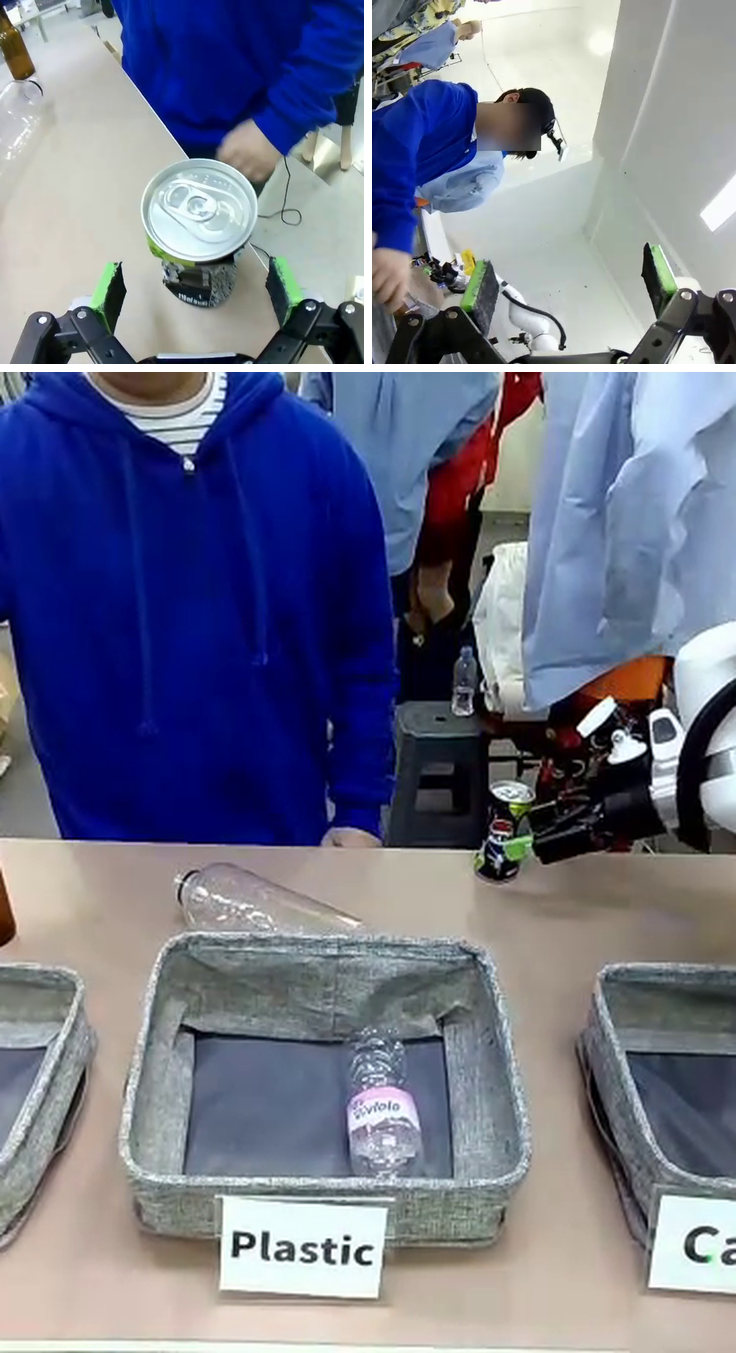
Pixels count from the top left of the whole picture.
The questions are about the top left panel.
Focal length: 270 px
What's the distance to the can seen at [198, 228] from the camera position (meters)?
around 0.114m
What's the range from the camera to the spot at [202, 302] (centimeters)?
around 18.0cm
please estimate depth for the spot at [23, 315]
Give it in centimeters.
around 19.6cm
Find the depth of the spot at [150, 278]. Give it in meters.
around 0.211m
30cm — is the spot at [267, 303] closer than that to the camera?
yes
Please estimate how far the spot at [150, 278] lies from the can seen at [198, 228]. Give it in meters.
around 0.118m
